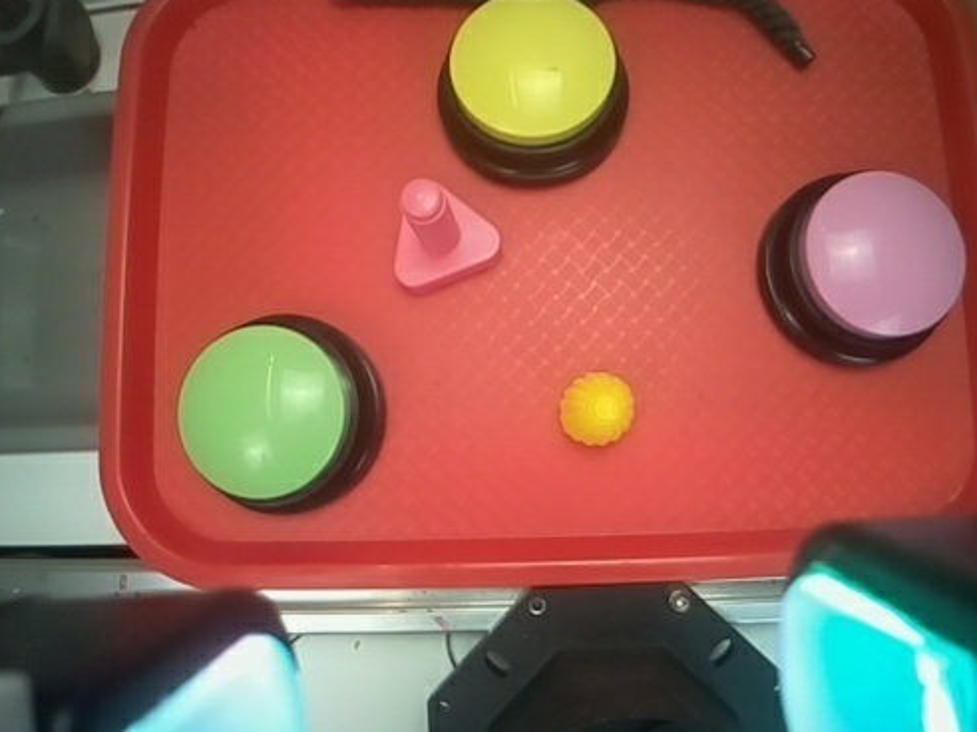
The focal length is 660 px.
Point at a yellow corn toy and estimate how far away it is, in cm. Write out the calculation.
Position in the image: (597, 408)
Endpoints: (560, 409), (635, 409)
Span in pixels = 635 − 560 = 75 px
Physical span ≈ 3.2 cm
Distance = focal length × physical span / span in pixels = 660 × 3.2 / 75 = 28.2 cm
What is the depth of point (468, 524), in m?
0.296
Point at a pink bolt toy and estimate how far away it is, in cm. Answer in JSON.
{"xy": [436, 239], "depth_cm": 28.9}
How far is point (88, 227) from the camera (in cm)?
30.5
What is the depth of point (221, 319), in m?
0.300
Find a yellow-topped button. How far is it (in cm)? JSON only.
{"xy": [532, 70], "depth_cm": 27.6}
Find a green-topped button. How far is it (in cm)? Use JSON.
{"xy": [265, 412], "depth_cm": 25.3}
